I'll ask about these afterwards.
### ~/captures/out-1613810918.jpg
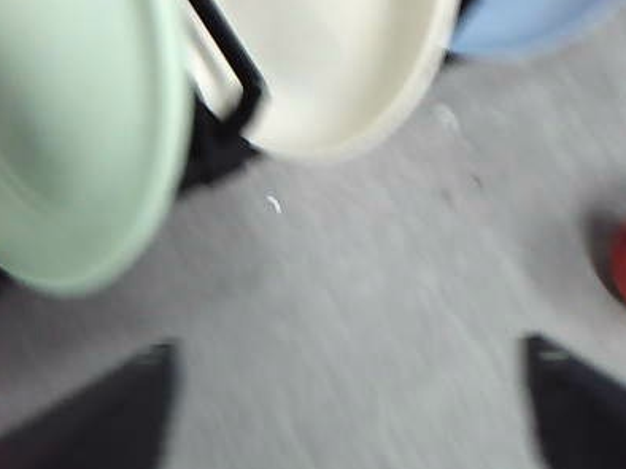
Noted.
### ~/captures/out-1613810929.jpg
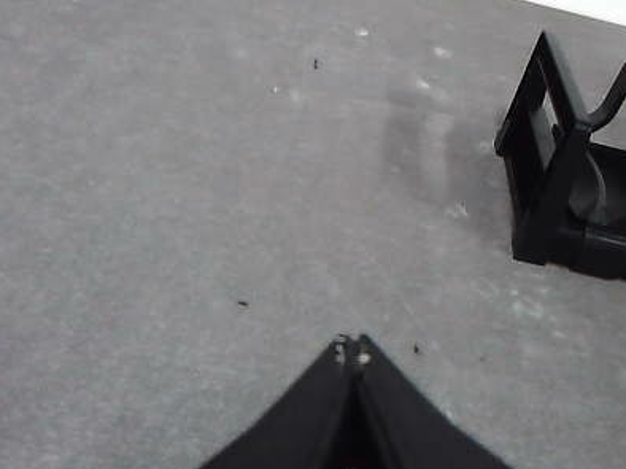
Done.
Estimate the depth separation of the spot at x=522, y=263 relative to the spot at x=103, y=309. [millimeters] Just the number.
77
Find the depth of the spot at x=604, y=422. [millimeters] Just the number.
280
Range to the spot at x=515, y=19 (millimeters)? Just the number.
647
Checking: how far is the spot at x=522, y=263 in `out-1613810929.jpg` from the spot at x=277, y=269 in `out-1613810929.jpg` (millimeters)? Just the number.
125
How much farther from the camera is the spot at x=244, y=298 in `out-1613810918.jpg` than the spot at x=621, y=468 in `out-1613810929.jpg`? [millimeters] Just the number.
114
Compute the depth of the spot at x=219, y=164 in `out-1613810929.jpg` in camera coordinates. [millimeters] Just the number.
364
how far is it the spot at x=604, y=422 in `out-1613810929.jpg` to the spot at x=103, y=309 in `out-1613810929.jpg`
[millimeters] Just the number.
197
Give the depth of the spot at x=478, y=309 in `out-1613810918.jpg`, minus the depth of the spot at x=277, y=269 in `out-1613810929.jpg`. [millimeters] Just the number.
97
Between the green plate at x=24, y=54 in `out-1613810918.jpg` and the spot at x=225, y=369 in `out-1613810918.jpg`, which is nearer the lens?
green plate at x=24, y=54 in `out-1613810918.jpg`
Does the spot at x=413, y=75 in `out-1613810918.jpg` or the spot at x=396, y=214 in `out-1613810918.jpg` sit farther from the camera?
spot at x=396, y=214 in `out-1613810918.jpg`
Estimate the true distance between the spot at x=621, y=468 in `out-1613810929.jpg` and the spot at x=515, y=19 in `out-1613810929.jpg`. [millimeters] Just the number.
481
